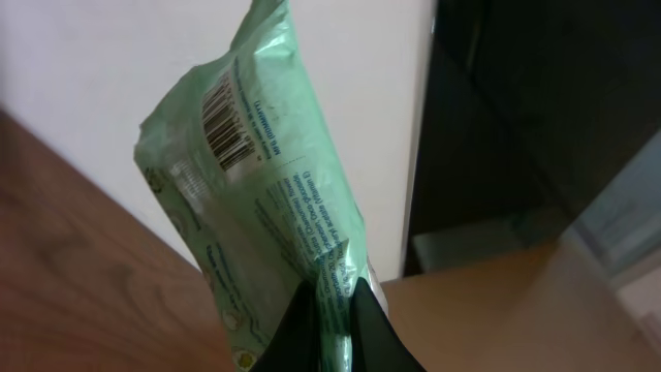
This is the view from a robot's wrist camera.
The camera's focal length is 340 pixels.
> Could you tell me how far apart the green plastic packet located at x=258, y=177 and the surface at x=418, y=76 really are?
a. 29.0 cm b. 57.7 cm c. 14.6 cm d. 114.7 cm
a.
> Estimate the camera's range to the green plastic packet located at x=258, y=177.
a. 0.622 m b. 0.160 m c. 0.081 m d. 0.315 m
c.
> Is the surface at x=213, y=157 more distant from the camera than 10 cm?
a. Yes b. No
b.
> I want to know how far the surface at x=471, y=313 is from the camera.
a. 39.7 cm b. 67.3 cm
b.
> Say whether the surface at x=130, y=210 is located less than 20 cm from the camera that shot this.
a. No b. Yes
a.
